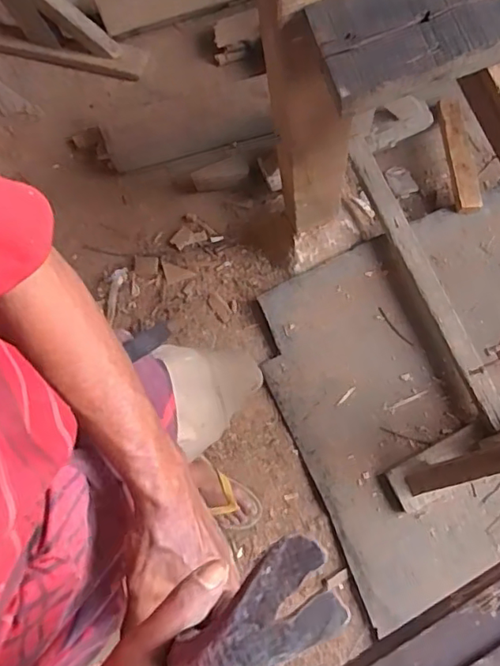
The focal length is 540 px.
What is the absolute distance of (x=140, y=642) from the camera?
1.098 ft

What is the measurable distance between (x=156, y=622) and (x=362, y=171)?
110.9cm

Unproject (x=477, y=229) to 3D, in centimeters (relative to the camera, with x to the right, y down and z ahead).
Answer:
(58.6, -26.8, 127.2)

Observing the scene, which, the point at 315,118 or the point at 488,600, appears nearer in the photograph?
the point at 488,600

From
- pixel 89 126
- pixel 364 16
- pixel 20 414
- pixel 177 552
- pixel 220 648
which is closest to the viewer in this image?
pixel 220 648

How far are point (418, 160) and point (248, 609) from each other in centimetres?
136.1

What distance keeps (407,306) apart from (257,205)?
0.488m

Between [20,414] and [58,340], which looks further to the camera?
[58,340]

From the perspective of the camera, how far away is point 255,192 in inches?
56.52

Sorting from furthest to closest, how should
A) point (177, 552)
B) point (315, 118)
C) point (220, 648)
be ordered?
point (315, 118) > point (177, 552) > point (220, 648)

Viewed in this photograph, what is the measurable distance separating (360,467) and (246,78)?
1.048 m

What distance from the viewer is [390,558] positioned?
3.904 feet

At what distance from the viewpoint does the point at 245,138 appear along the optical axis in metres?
1.443

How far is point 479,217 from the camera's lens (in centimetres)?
127.5

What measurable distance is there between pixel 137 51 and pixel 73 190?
1.394 feet

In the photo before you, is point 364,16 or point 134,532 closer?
point 134,532

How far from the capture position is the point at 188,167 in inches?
57.51

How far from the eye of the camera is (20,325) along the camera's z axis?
395mm

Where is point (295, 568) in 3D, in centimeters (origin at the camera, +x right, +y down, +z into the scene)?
(2.5, 11.0, 26.4)

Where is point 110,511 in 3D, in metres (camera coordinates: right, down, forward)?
(-0.115, 0.153, 0.517)

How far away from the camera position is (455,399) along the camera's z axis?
3.967 feet

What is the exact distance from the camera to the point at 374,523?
3.954ft

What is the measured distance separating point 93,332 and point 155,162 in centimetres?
115.9
